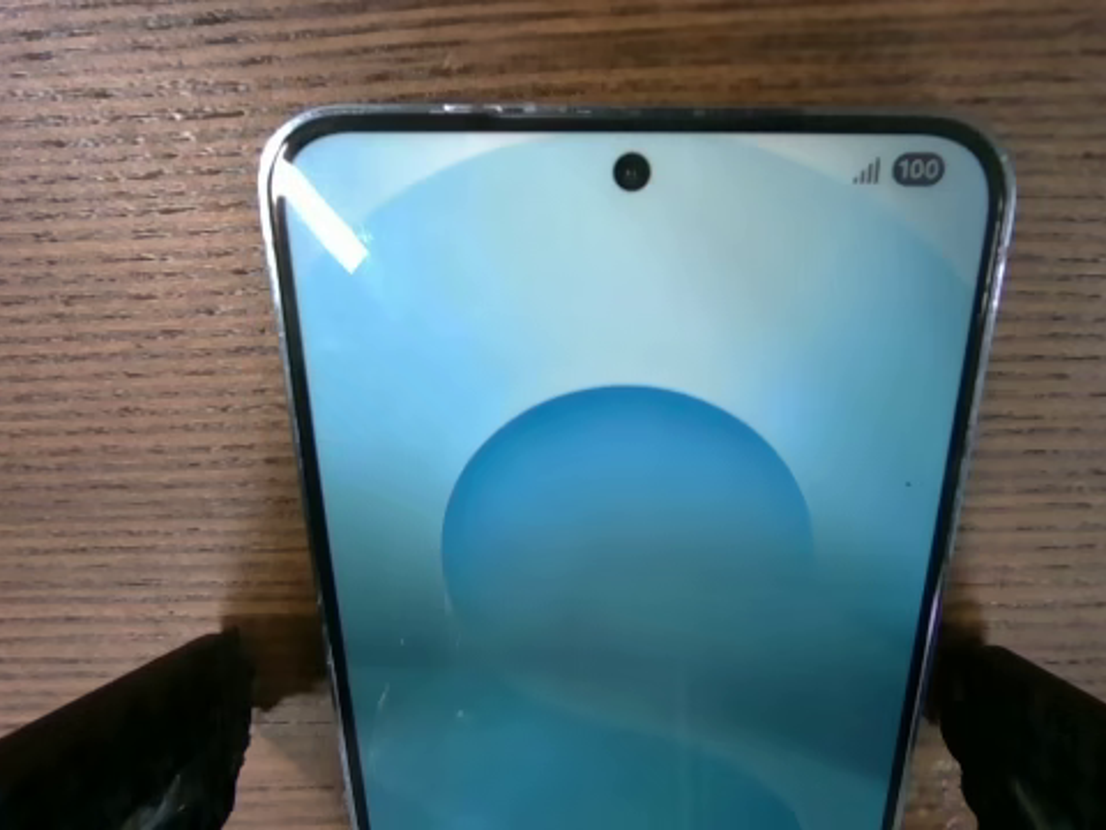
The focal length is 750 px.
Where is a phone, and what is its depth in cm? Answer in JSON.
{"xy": [639, 310], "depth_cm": 7.7}
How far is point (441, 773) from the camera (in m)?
0.096
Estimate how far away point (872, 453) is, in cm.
8.2
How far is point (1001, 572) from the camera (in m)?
0.096
